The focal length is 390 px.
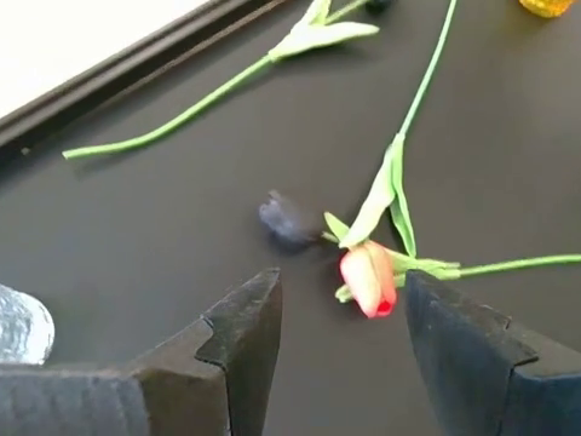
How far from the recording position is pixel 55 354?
0.847 feet

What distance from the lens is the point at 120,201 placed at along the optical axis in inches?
11.42

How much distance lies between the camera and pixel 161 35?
0.315 meters

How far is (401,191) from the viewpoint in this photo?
0.302 meters

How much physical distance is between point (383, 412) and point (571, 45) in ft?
1.263

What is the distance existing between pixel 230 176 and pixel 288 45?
12.2 centimetres

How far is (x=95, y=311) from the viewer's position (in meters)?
0.267

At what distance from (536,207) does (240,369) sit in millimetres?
329

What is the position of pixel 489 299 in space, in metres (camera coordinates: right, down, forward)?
(0.151, 0.062, 0.288)

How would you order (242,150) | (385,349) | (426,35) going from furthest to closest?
1. (426,35)
2. (242,150)
3. (385,349)

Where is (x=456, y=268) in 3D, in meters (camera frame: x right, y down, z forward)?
(0.126, 0.038, 0.290)

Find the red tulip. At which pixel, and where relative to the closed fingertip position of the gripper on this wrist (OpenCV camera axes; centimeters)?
(369, 279), offset (3.5, 1.9, 14.1)

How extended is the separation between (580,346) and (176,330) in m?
0.298

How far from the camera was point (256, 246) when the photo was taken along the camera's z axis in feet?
0.945

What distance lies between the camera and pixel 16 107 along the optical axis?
11.63 inches

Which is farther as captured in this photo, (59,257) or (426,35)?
(426,35)

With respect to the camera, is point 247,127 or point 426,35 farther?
point 426,35

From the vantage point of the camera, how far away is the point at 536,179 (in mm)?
321
